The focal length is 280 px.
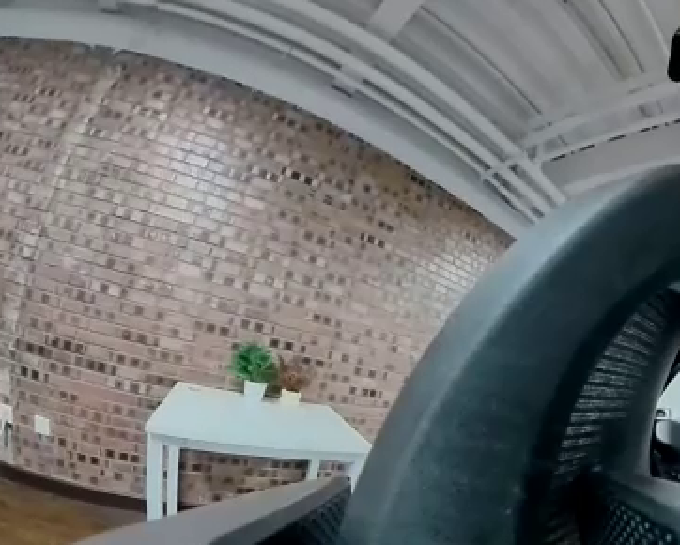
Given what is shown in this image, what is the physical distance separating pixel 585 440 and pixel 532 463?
33mm

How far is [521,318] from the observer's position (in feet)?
0.190

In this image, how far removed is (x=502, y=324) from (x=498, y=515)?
5.7cm

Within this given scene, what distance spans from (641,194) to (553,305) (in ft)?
0.139

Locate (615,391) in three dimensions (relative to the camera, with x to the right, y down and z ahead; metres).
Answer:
(0.097, 0.038, 0.064)

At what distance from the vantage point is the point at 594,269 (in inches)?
2.14

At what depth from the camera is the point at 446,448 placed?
0.055 metres

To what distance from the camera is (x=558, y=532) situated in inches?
2.08

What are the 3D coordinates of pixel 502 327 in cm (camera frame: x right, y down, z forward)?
(3.8, 1.2, 5.9)

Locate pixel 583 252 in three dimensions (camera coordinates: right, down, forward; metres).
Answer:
(0.059, -0.008, 0.055)

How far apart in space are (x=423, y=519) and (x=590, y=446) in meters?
0.071

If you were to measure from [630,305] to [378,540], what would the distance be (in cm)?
9.7

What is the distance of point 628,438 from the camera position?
0.063 meters

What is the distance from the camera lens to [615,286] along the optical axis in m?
0.053

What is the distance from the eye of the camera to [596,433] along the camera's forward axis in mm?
62

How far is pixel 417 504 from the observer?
2.03 inches

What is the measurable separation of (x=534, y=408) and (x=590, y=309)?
0.102 feet

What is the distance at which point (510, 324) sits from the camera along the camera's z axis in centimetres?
5.8
